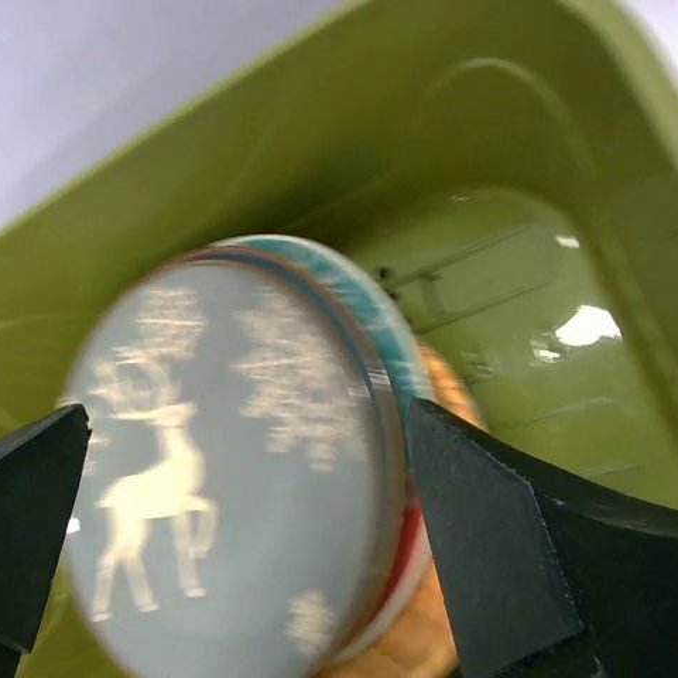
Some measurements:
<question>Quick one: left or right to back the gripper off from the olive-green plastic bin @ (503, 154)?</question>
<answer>Left.</answer>
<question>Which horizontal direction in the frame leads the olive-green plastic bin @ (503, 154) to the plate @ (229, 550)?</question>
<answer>Left.</answer>
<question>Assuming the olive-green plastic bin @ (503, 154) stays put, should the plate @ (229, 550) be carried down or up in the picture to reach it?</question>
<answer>Up.</answer>
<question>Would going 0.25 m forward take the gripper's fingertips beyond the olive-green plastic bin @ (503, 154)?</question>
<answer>Yes.</answer>
